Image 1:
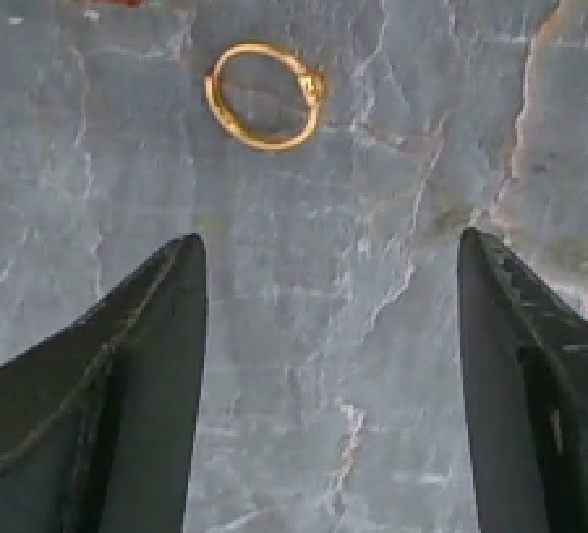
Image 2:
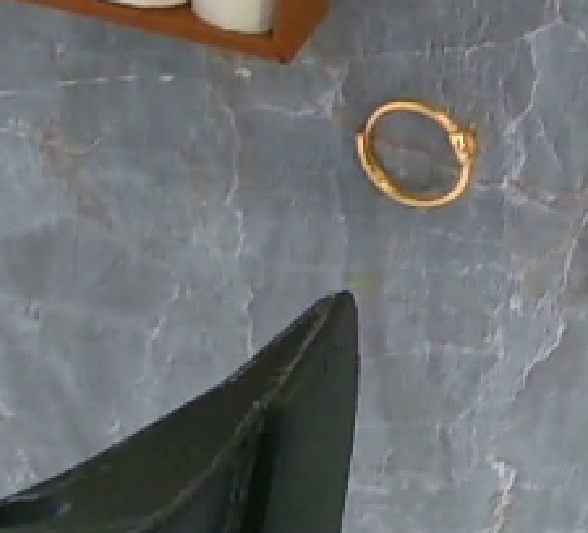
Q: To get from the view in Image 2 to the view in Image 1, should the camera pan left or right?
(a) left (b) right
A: (b) right
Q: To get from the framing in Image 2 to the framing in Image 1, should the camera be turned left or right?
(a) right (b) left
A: (a) right
